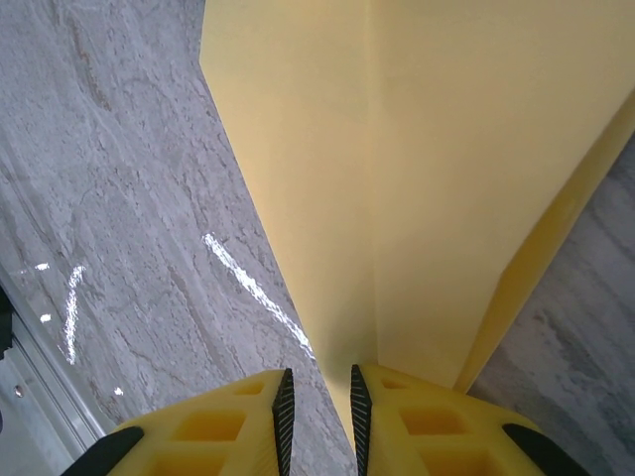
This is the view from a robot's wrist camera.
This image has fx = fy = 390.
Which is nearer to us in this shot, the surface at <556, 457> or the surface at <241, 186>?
the surface at <556, 457>
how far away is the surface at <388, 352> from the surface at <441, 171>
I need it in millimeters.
~43 millimeters
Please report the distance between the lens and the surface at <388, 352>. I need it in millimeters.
~89 millimeters
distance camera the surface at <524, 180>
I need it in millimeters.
~65 millimeters
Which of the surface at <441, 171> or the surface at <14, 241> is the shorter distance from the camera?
the surface at <441, 171>
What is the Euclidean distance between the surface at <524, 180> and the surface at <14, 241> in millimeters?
~268 millimeters
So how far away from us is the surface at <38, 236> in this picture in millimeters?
~202 millimeters
